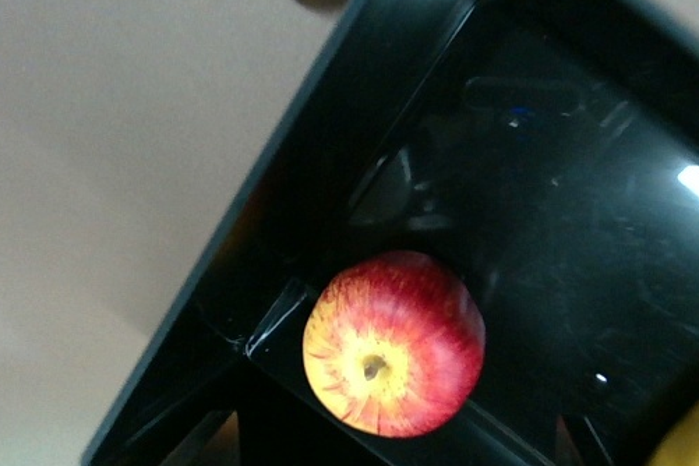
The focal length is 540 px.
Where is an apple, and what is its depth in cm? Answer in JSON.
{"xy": [394, 342], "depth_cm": 19.8}
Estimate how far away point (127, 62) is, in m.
0.263
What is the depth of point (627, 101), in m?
0.222
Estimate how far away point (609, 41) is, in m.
0.176
